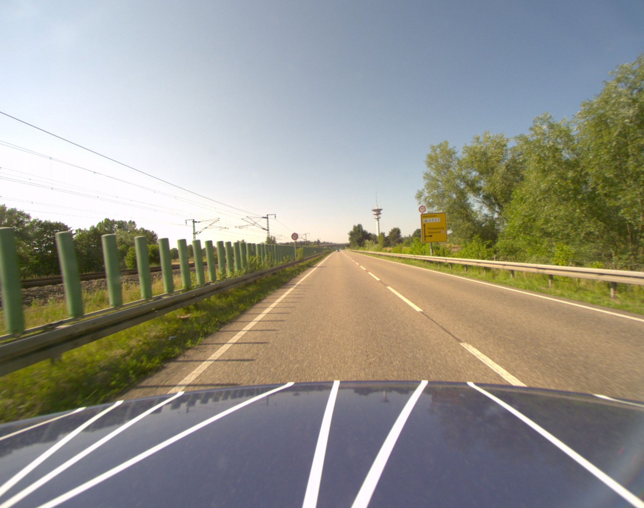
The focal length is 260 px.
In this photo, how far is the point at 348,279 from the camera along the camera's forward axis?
1345 centimetres

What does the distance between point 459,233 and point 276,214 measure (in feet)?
102

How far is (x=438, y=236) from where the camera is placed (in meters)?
21.4

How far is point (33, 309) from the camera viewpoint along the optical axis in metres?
11.3

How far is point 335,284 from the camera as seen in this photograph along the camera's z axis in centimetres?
1204

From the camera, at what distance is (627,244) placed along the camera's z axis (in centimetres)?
1065

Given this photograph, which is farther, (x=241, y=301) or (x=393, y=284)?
(x=393, y=284)

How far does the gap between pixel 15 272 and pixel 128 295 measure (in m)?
13.0

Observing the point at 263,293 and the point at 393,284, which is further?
the point at 393,284

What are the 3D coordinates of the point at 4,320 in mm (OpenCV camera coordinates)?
(-3505, 734, 3106)

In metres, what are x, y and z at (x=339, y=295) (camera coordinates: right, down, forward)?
(0.65, 1.47, 9.26)

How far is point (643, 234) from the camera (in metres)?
11.6

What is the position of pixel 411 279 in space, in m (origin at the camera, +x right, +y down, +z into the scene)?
(4.48, 1.25, 12.70)

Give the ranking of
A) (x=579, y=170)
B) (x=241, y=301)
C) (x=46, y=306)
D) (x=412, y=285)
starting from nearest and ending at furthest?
(x=241, y=301) → (x=412, y=285) → (x=46, y=306) → (x=579, y=170)

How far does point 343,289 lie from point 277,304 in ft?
10.4

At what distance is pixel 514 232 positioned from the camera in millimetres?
16098

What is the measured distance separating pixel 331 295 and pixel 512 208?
16.0 m

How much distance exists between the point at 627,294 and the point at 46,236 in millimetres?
116407

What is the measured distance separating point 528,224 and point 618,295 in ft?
34.9

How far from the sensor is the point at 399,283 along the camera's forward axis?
11.4 metres

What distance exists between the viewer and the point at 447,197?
22.8 meters

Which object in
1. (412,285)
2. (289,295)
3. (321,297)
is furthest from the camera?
(412,285)

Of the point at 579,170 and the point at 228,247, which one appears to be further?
the point at 579,170
